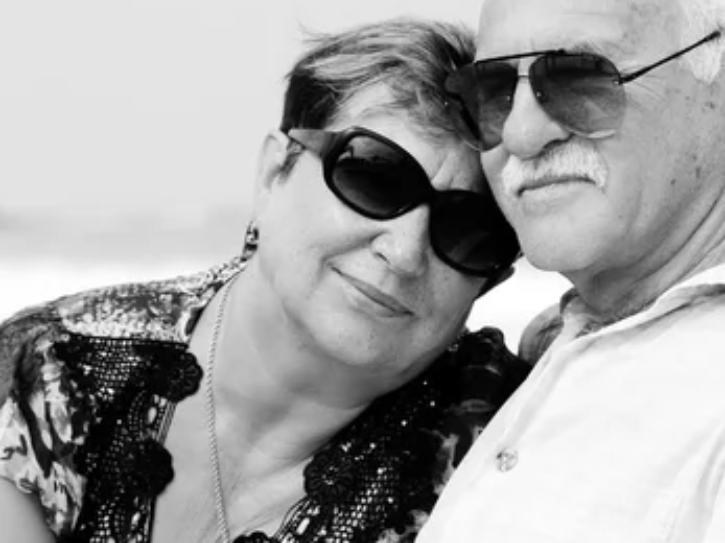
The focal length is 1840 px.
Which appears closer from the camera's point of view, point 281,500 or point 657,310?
point 657,310

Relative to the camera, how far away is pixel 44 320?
3.08 meters

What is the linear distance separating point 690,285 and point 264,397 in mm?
847

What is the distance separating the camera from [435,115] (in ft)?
9.37

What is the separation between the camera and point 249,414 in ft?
10.1

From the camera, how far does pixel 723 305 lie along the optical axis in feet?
8.27

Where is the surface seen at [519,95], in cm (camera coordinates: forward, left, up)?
(264, -22, 25)

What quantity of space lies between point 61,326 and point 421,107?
0.72 metres

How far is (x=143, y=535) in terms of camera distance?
9.83 feet

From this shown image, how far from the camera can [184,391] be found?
3084mm

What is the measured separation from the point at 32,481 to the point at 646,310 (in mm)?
1005

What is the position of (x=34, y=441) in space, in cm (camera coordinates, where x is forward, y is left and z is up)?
(294, 52, -27)

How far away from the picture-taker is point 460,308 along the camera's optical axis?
294 centimetres

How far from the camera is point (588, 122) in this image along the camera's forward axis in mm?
2605

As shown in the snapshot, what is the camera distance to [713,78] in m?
2.61

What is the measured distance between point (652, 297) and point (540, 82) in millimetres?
366

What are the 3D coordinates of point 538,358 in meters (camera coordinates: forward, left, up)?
(3.16, -0.30, -0.15)

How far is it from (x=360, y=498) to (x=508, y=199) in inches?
24.3

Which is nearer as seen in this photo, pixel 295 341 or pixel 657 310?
pixel 657 310

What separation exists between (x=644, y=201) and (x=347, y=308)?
1.70 ft
